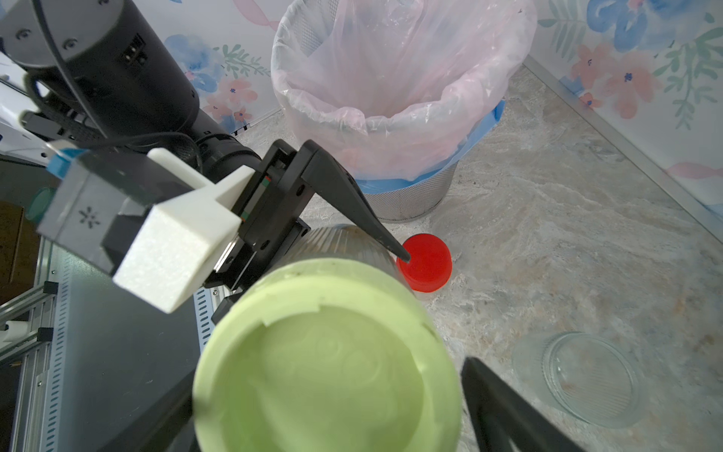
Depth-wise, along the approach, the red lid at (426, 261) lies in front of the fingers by 21.2 centimetres.
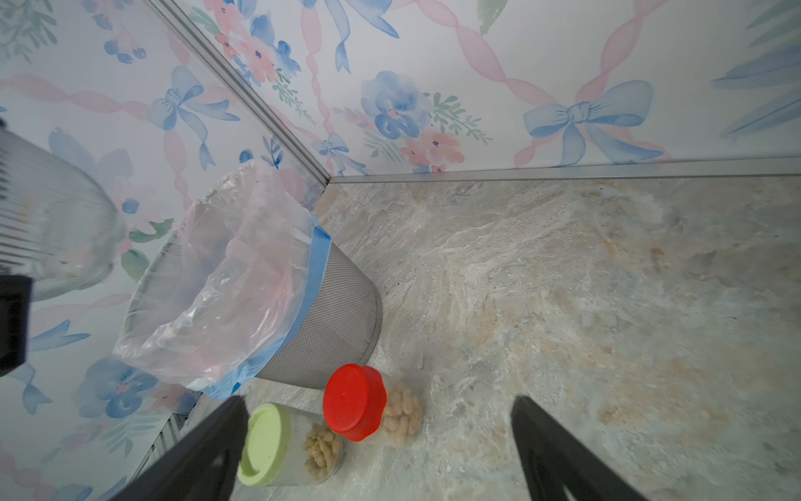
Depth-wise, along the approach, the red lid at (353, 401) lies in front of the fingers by 13.6 centimetres.
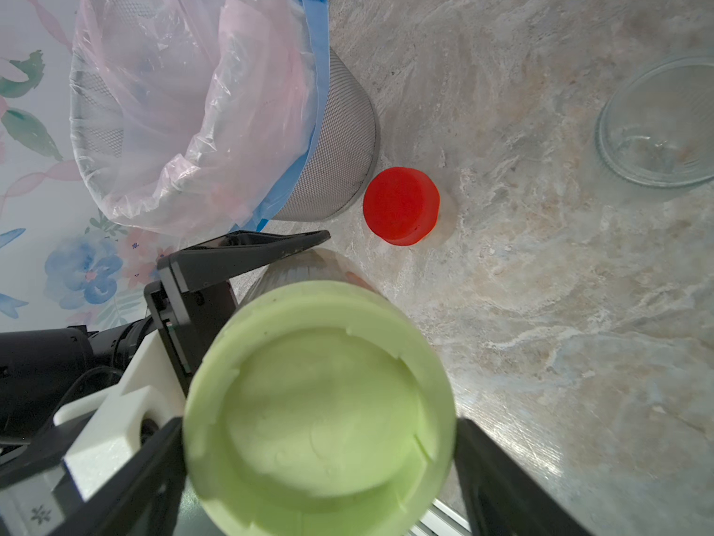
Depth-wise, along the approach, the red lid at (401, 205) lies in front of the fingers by 22.4 centimetres.
